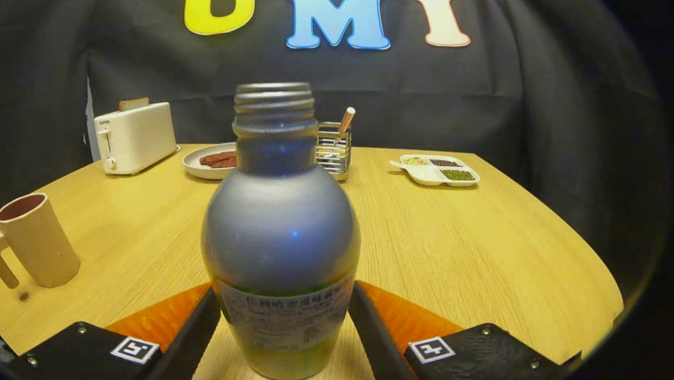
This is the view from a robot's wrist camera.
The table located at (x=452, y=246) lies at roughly 30 cm from the camera.
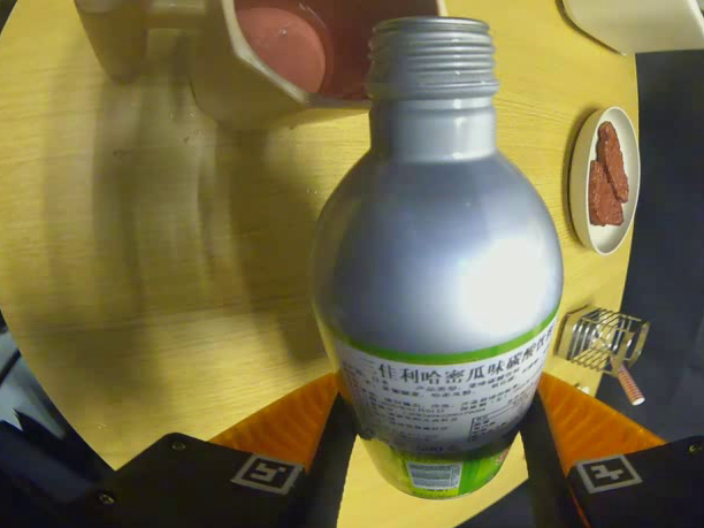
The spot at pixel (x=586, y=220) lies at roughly 36 cm from the camera.
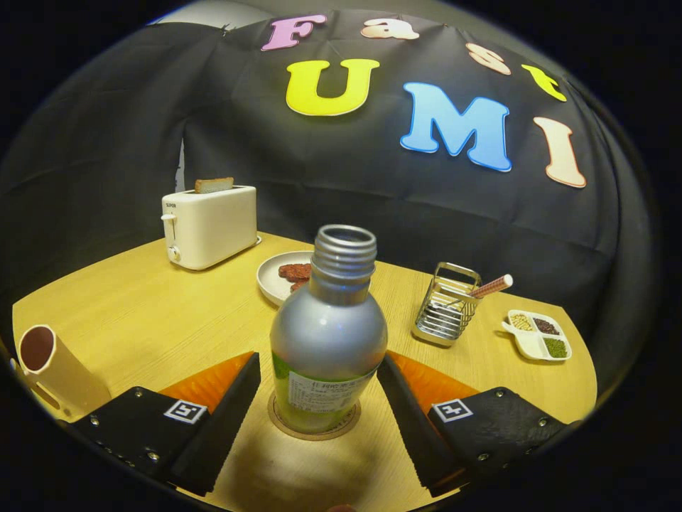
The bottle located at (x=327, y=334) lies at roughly 9 cm from the camera.
